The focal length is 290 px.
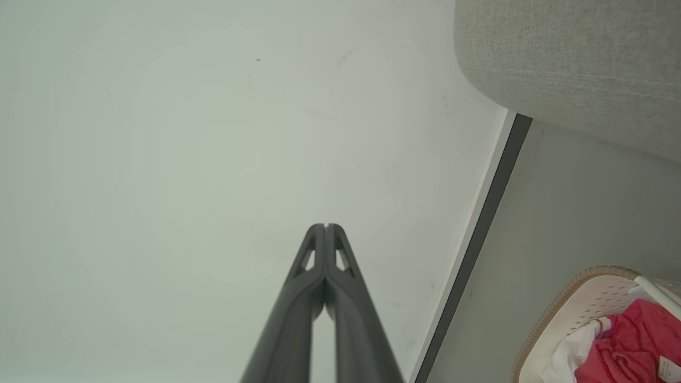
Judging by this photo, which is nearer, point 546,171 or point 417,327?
point 546,171

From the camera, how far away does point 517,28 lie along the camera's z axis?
0.794 feet

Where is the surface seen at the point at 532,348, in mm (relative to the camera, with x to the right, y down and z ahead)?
(283, 232, 406)

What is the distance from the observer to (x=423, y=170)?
2.245ft

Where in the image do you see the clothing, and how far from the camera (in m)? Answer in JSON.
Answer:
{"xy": [632, 345], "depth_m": 0.340}

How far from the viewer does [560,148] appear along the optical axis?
59.0 centimetres

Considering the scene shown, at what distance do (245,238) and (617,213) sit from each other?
740mm

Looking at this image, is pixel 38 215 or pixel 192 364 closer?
pixel 38 215

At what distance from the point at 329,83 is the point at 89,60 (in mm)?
466

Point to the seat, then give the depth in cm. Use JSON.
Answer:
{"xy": [590, 55], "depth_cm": 18.5}

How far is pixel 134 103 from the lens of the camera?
1.868ft

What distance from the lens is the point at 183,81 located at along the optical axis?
567 millimetres

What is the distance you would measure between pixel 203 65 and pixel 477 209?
69.4 centimetres

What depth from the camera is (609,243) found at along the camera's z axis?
1.540 ft

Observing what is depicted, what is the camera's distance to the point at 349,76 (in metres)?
0.59

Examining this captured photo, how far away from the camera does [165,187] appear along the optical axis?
25.16 inches

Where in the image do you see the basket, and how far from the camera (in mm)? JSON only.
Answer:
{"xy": [567, 309], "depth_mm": 376}

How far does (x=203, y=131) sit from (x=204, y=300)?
471 mm

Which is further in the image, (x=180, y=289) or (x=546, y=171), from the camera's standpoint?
(x=180, y=289)

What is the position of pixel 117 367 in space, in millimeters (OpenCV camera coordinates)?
(-729, 571, 833)
